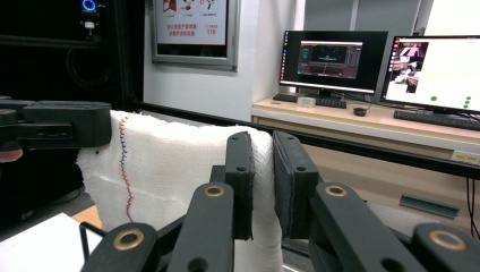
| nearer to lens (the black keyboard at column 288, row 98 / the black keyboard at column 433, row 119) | the black keyboard at column 433, row 119 |
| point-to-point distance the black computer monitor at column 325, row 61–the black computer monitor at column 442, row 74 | 598mm |
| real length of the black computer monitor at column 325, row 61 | 595mm |
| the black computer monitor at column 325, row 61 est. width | 362mm |
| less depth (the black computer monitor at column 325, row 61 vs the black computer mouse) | the black computer mouse |
